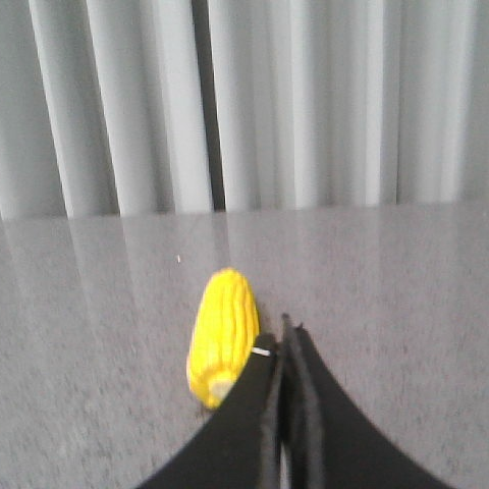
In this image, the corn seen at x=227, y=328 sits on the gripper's left.
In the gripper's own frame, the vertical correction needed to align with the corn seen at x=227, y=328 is 0.118m down.
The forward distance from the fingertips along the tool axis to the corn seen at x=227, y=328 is 0.211m.
